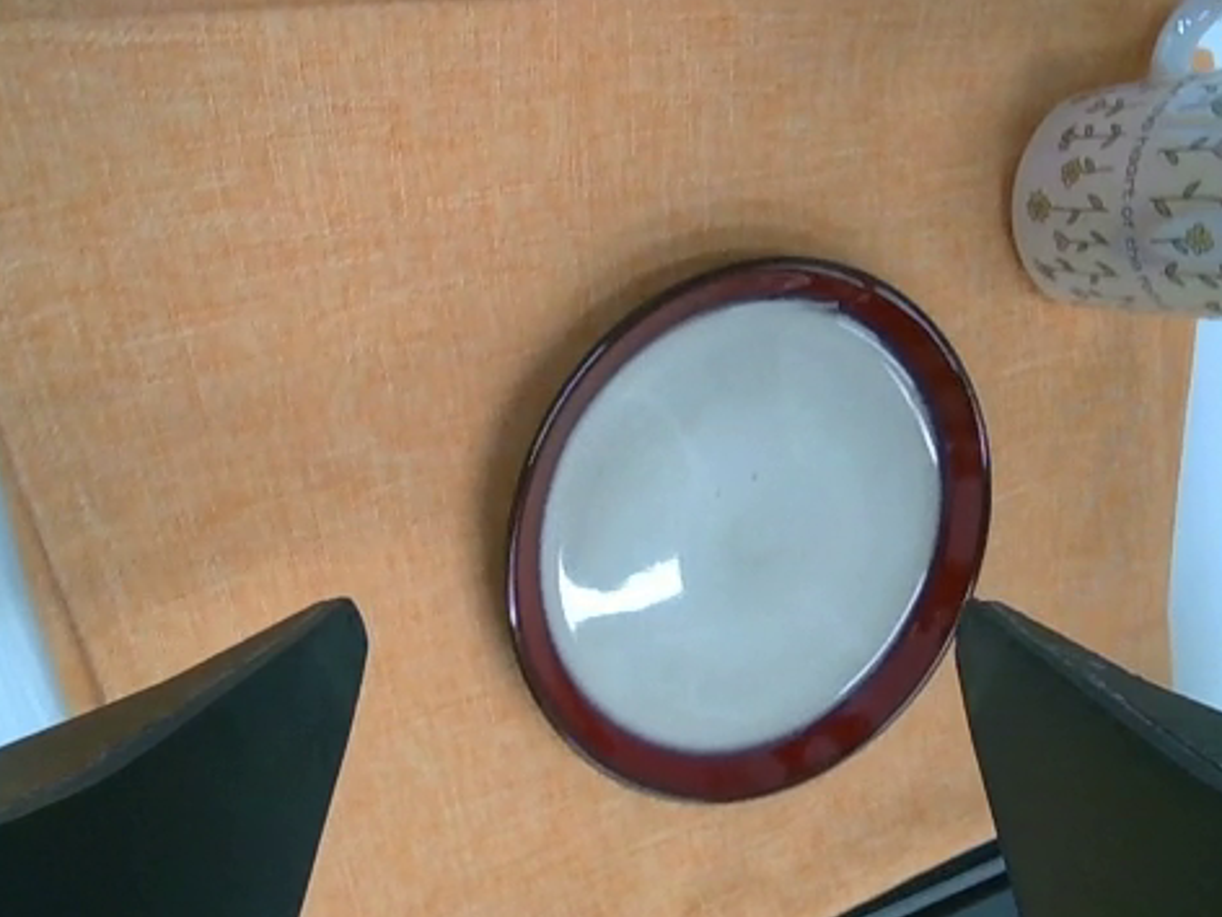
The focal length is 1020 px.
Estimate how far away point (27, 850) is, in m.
0.072
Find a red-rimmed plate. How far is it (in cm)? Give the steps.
Position in the image: (749, 524)
Edges: (640, 783), (856, 270)
Span in pixels = √((856 - 640)² + (783 - 270)²) = 557 px
True span ≈ 19.8 cm
Distance = focal length · true span / span in pixels = 1020 · 19.8 / 557 = 36.3 cm
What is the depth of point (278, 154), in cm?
27.8
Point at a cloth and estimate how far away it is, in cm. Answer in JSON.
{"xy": [288, 252], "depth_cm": 28.8}
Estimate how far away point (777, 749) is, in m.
0.399
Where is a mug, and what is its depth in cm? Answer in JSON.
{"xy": [1187, 190], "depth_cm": 33.5}
